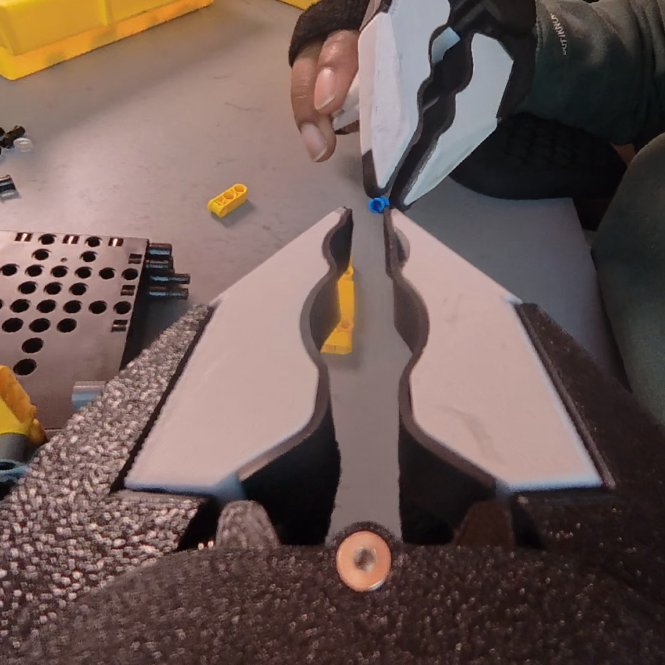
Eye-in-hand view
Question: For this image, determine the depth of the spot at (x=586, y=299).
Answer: About 0.267 metres

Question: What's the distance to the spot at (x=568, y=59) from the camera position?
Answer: About 0.300 metres

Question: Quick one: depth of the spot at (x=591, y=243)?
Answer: About 0.298 metres

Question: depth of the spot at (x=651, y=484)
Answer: About 0.064 metres

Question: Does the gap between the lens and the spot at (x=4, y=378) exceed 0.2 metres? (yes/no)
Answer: No

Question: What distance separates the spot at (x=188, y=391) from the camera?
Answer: About 0.082 metres

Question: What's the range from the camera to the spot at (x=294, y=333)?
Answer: About 0.091 metres

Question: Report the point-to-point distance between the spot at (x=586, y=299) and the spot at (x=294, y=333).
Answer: About 0.239 metres

